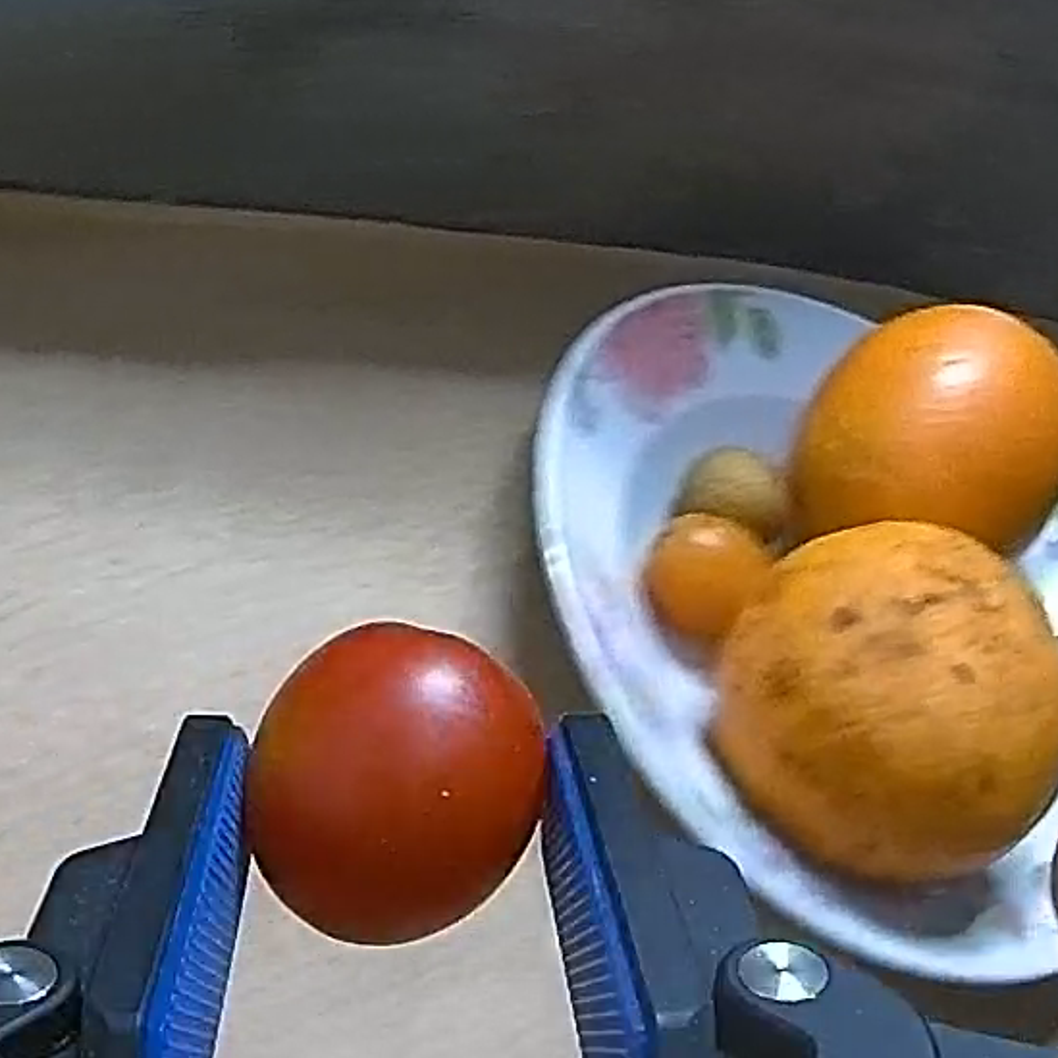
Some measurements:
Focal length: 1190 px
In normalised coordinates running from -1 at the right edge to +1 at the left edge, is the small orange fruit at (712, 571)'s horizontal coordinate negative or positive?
negative
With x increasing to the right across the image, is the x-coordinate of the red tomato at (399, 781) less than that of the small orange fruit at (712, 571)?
yes
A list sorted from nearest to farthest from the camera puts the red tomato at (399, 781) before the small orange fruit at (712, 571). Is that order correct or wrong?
correct
